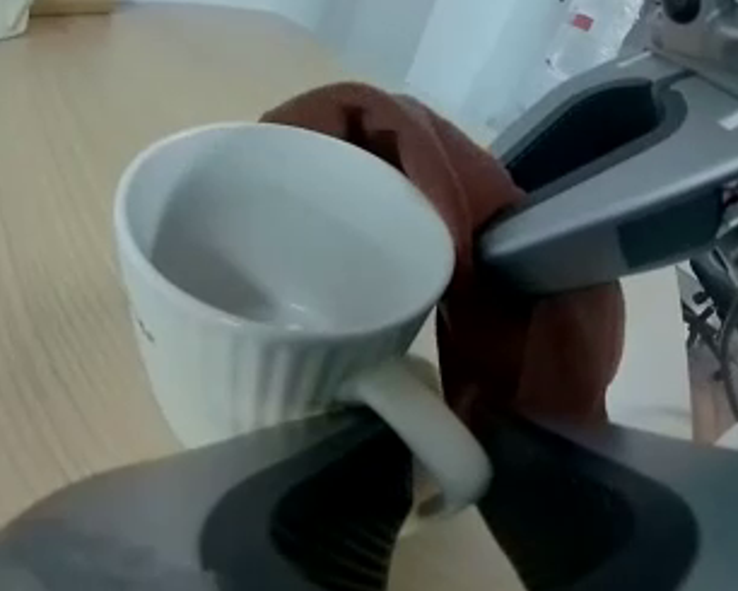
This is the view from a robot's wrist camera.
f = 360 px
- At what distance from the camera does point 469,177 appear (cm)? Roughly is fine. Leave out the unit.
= 10
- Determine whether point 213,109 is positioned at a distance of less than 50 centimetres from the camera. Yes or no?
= Yes.
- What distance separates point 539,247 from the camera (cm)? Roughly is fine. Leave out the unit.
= 9
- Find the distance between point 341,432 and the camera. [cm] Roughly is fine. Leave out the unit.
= 10
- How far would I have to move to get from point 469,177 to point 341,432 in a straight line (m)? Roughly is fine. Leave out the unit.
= 0.08
